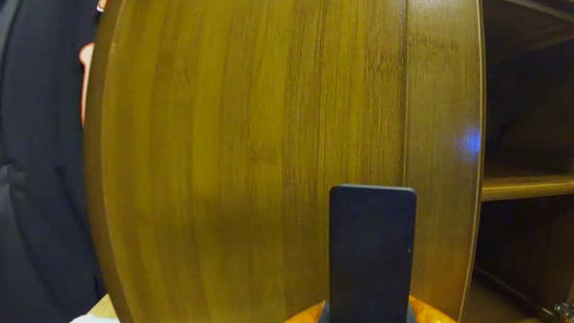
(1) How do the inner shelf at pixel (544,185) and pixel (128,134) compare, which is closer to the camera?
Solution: Pixel (128,134) is the nearer one.
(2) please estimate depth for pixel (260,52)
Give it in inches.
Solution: 6.7 in or so.
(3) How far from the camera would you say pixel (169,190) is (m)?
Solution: The depth is 0.206 m.
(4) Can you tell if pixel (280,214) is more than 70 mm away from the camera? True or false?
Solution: True.
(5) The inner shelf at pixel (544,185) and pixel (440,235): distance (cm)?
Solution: Looks like 21.4 cm.
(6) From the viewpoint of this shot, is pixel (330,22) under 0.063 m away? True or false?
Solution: False.
